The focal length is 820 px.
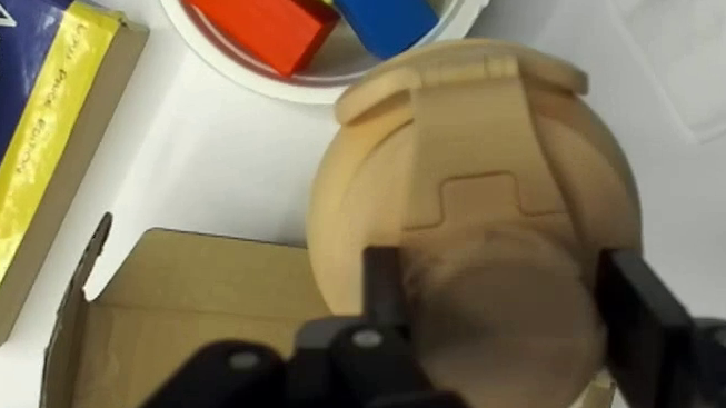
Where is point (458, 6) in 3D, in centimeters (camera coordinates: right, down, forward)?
(4.1, -8.6, 35.4)

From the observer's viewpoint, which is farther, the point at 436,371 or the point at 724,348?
the point at 436,371

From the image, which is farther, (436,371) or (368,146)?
(368,146)

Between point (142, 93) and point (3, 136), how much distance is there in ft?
0.23

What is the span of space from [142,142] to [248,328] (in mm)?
121

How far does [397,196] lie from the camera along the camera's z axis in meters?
0.17

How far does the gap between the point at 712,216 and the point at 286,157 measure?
211 millimetres

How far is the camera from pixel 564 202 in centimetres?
17.0

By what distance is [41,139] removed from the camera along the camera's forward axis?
370mm

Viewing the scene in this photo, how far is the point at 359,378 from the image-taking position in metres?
0.12

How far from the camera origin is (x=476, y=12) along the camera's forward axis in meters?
0.35

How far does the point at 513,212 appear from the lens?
0.17 m

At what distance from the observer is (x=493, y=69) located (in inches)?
6.95

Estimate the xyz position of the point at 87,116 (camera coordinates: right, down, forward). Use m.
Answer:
(-0.130, -0.041, 0.381)

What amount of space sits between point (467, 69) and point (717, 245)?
0.903ft

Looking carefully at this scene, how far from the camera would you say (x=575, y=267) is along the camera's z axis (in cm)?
15.9

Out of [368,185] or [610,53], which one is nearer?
[368,185]

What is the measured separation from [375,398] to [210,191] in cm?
32.0

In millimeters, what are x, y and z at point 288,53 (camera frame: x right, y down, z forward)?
(-31, -63, 342)

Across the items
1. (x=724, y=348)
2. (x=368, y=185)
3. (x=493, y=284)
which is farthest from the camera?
(x=368, y=185)

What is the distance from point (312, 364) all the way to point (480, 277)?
0.143ft

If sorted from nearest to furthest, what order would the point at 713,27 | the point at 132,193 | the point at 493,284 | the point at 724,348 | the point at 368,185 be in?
the point at 724,348
the point at 493,284
the point at 368,185
the point at 713,27
the point at 132,193

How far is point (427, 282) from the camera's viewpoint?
157mm
